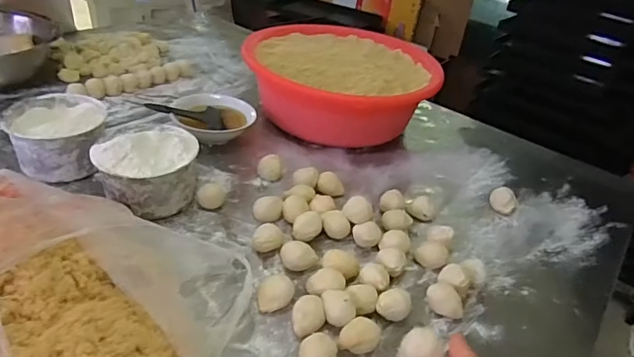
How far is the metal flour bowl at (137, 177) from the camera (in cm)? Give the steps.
Edge pixels: (89, 153), (198, 153)
Actual size ≈ 17.1 cm
Size in the image = 198 − 89 = 109 px
Focal length ≈ 460 px
Depth = focal length × actual size / size in the image = 460 × 17.1 / 109 = 72.2 cm
